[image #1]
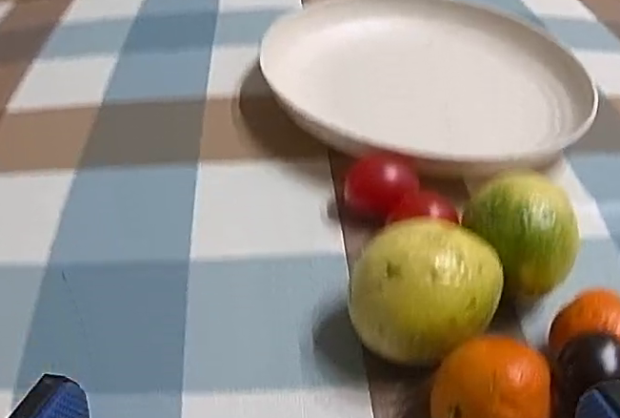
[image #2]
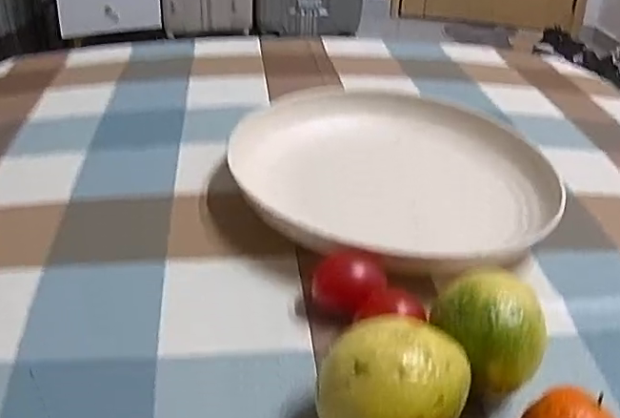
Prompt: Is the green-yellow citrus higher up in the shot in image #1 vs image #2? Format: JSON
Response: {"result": "yes"}

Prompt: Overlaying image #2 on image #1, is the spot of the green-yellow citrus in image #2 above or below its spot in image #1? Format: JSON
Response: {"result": "below"}

